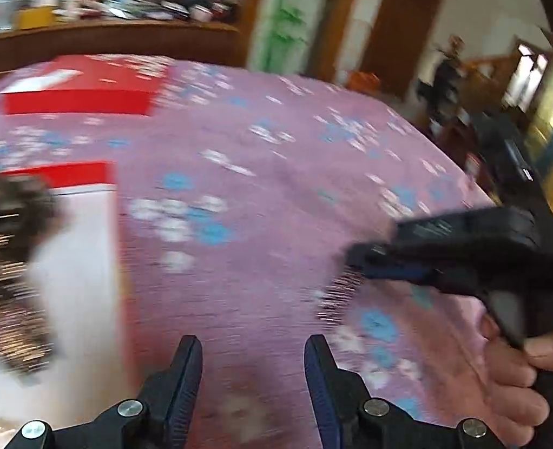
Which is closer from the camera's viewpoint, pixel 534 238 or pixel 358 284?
pixel 534 238

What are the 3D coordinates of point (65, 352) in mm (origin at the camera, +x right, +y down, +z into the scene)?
(-117, 69, 147)

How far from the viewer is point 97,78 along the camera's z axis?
1.344 ft

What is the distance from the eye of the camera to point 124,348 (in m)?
0.163

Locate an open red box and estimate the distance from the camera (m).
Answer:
[95, 170], 0.244 m

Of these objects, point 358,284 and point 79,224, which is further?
point 358,284

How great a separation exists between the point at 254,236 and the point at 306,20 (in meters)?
0.928

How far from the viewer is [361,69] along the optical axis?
409.5cm

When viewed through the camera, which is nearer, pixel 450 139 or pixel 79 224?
pixel 79 224

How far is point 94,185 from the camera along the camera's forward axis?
25.1 cm

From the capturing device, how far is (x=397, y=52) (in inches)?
157.36

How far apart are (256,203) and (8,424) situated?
264 mm

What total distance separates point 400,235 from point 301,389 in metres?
0.106

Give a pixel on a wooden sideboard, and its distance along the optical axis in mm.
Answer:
(68, 43), 631 mm

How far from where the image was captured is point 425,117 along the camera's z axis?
2.817 metres

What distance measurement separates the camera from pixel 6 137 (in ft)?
1.003

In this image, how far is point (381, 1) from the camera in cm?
354.2

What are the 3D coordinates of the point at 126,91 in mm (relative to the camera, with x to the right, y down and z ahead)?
(-196, -183, 390)

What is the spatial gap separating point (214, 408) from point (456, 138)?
3.241m
